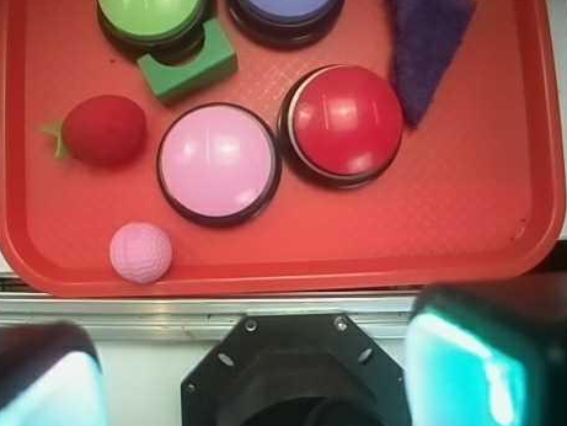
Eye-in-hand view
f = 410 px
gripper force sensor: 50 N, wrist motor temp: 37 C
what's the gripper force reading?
50 N
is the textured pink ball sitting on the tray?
Yes, the pink ball is on the tray.
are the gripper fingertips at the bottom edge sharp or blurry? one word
Blurry
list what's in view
A red tray holding green, blue-purple, pink and red dome buttons, a green block with a curved notch, a red strawberry-like toy, a pink ball and a purple cloth, with parts of the gripper below.
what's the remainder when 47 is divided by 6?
The remainder is 5, since 6 times 7 is 42.
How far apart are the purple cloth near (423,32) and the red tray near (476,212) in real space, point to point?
roughly 14.0 centimeters
